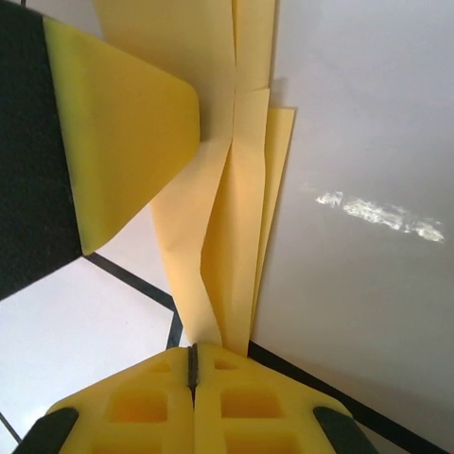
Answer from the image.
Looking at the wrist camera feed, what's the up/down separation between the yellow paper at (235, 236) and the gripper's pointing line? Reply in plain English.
Nudge it 3.3 centimeters up.
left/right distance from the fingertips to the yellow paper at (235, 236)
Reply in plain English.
Best guess: 0.9 centimeters to the right.
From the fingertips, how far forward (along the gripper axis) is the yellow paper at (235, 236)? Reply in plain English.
The yellow paper at (235, 236): 0.8 centimeters.
